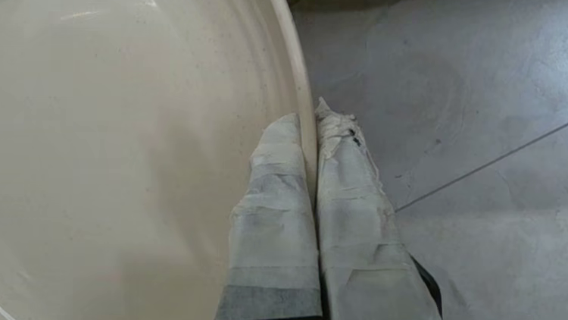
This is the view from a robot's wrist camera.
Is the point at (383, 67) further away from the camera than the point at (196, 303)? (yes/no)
yes
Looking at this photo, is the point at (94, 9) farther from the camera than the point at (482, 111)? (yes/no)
no
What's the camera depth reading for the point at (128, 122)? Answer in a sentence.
It's 17.4 centimeters away.
